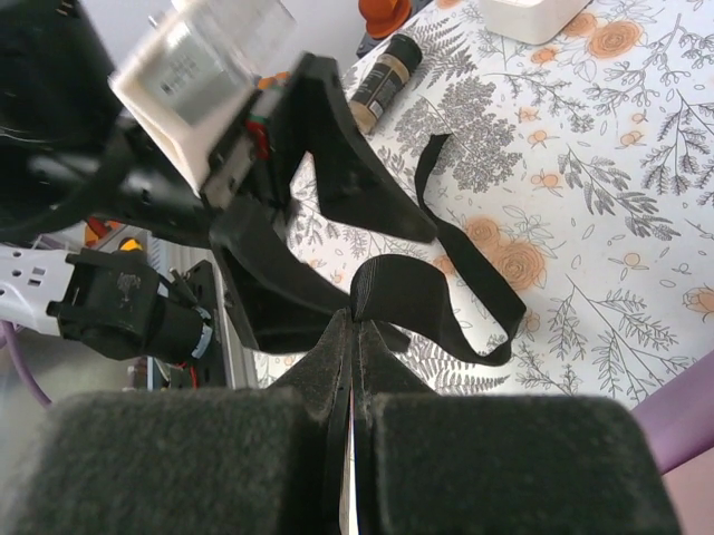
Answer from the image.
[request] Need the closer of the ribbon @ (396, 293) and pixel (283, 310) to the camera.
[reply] The ribbon @ (396, 293)
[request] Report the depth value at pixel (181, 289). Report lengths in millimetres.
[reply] ~506 mm
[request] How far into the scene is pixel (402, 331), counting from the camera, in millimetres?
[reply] ~235 mm
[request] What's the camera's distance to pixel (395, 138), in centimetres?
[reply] ~46.2 cm
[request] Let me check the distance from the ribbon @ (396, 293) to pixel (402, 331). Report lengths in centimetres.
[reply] ~9.3 cm
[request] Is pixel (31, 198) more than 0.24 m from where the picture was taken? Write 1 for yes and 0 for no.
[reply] 0
